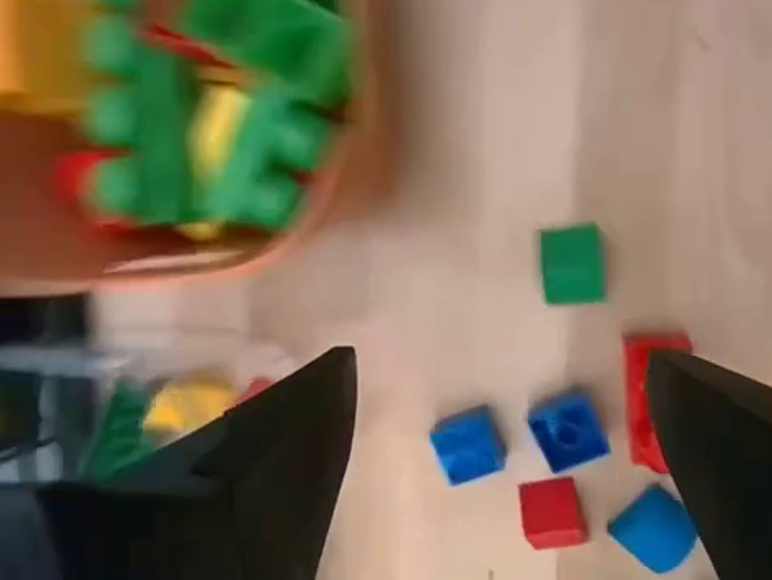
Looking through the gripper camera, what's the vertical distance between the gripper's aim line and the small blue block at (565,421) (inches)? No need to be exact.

A correction of 4 in down.

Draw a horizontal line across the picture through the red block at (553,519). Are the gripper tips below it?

No.

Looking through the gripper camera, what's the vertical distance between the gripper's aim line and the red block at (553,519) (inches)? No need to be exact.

A correction of 6 in down.

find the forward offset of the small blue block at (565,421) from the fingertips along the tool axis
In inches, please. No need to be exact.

5 in in the pointing direction.

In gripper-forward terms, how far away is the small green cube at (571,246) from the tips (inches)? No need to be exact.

Roughly 7 in.

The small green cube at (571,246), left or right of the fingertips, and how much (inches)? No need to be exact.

About 2 in right, I think.

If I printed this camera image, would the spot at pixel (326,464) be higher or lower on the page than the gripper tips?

The spot at pixel (326,464) is lower in the camera image.

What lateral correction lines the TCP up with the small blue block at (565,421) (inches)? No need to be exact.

Best guess: 2 in right.

